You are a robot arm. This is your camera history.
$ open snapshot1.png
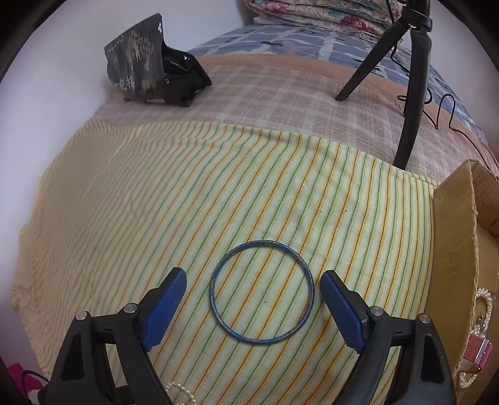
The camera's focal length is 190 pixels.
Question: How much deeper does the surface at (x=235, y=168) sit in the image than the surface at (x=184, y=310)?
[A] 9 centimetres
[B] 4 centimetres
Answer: [B]

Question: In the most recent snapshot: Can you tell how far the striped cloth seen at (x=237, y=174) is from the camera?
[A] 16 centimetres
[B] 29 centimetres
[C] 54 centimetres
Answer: [A]

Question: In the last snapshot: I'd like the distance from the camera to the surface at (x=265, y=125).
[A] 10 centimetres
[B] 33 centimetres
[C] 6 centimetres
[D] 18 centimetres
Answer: [D]

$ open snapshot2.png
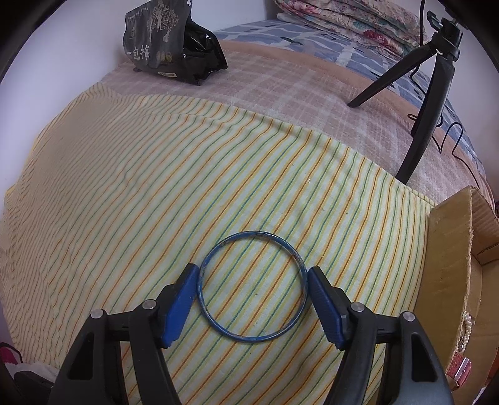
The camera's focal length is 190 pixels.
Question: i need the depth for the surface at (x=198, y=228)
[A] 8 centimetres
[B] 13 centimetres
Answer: [B]

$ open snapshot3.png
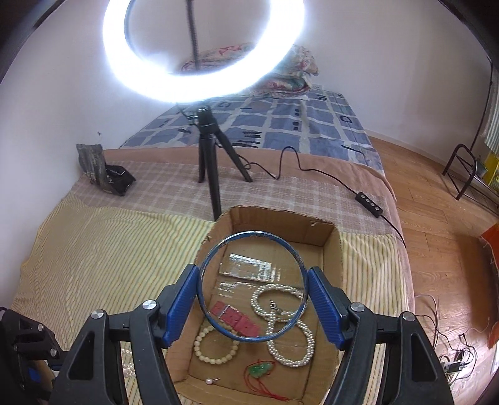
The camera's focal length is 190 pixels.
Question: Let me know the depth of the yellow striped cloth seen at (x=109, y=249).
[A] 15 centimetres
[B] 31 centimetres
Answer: [B]

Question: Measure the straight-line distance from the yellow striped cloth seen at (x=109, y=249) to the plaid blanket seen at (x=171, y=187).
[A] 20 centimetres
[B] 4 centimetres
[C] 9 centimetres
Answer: [A]

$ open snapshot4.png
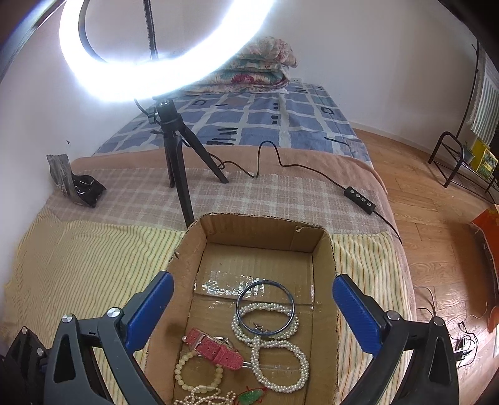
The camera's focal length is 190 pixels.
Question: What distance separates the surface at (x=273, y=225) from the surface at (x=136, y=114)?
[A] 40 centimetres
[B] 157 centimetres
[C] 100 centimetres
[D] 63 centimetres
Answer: [C]

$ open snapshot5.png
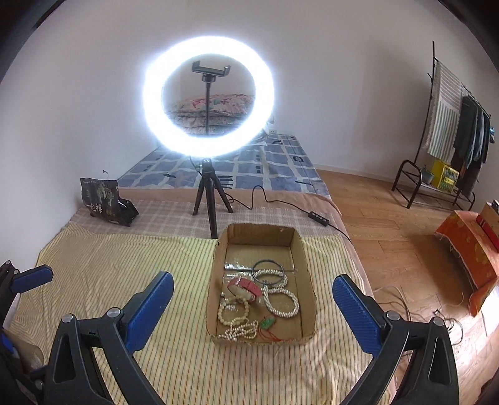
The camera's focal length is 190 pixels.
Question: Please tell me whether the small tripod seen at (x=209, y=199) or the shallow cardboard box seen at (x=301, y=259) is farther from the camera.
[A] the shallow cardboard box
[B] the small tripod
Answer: [B]

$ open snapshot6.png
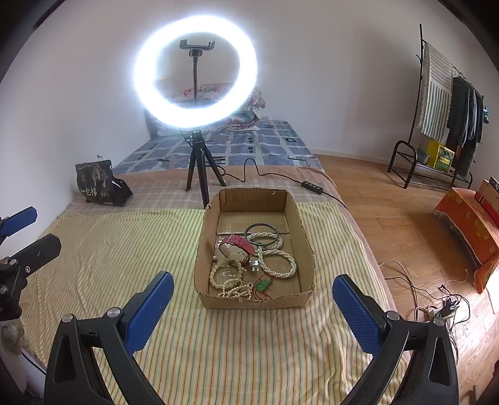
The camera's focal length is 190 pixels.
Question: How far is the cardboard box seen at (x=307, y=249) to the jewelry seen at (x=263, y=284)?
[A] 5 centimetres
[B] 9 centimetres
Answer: [B]

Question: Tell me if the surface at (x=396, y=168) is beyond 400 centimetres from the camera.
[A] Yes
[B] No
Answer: [B]

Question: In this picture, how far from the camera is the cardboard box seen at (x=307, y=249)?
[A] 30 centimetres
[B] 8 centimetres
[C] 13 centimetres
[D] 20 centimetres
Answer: [A]

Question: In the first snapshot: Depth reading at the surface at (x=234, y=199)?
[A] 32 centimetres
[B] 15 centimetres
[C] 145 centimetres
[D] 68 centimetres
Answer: [B]

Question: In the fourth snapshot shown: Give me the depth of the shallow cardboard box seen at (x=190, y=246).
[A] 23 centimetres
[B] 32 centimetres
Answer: [A]

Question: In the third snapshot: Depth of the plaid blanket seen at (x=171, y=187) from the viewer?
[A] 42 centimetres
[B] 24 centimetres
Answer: [A]

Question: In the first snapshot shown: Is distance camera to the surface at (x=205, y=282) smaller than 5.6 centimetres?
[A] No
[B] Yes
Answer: [A]

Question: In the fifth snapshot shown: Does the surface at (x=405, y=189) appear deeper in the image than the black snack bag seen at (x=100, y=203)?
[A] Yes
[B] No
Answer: [A]

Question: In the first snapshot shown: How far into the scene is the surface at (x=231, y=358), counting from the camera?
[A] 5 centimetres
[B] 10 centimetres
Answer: [B]

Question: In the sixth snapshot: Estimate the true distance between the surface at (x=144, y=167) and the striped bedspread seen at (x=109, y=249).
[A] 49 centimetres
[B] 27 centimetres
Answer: [A]

